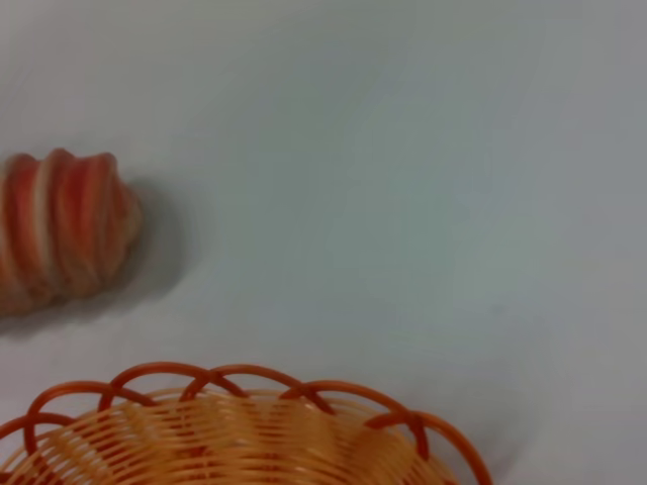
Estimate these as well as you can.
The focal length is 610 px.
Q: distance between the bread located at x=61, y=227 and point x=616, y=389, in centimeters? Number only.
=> 21.2
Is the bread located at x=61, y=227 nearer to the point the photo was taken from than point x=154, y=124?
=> yep
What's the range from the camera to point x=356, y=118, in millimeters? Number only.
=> 275
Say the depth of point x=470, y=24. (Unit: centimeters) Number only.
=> 28.5
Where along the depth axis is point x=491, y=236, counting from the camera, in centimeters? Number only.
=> 24.7
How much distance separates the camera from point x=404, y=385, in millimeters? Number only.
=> 230
